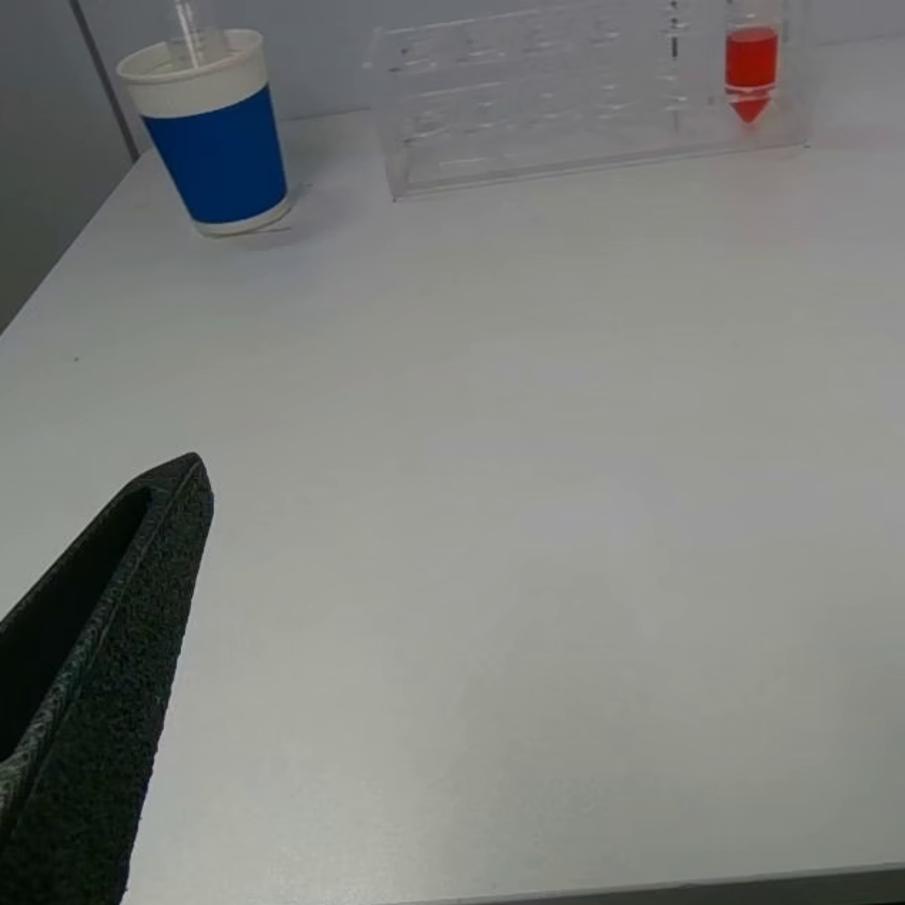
Input: how wide the blue-sleeved paper cup is? Measure in m.
Output: roughly 0.066 m
